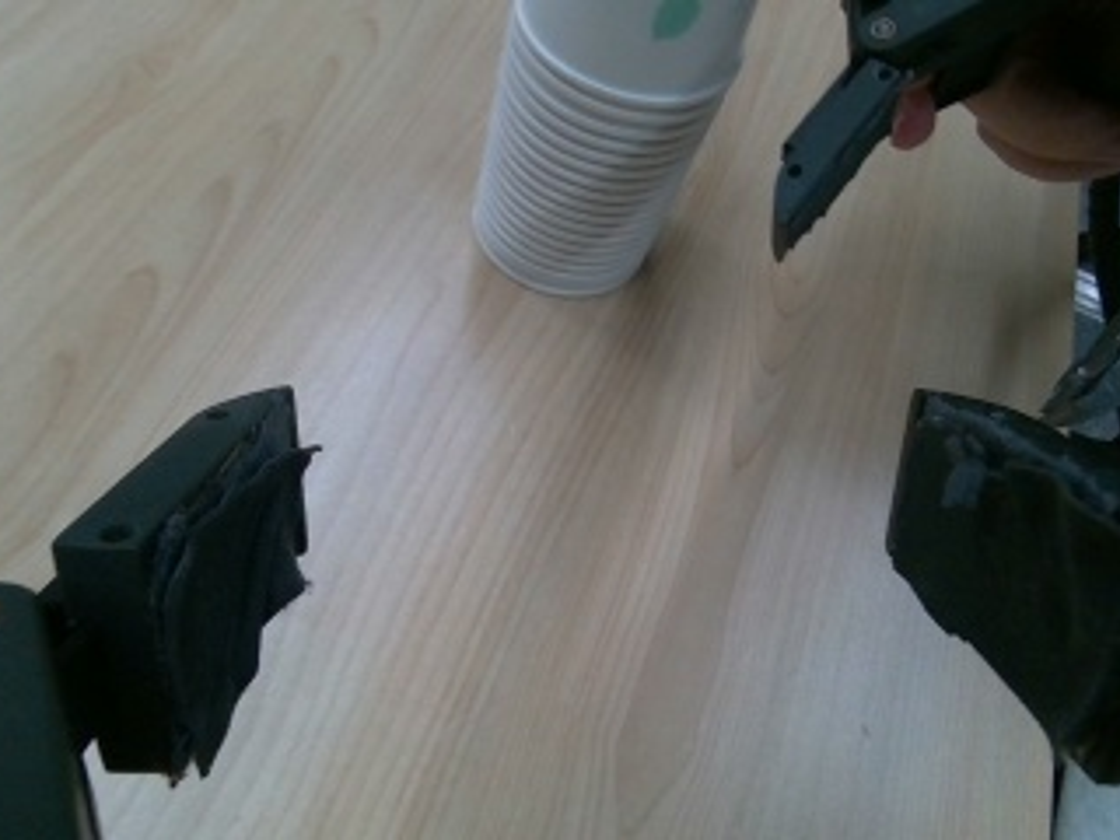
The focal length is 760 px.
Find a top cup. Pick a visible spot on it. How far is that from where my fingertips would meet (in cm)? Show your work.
Where the fingertips would meet: at (589, 433), depth ≈ 11.2 cm
Top cup: at (649, 50), depth ≈ 20.6 cm
Forward = object depth − fingertip depth = 20.6 − 11.2 = 9.4 cm
Right of the fingertips ≈ 2.5 cm
Down from the fingertips ≈ -10.2 cm
Total distance = √(forward² + right² + down²) = √(9.4² + 2.5² + (-10.2)²) = 14.1 cm
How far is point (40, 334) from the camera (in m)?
0.25
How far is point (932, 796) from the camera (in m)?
0.23
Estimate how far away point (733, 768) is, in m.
0.23
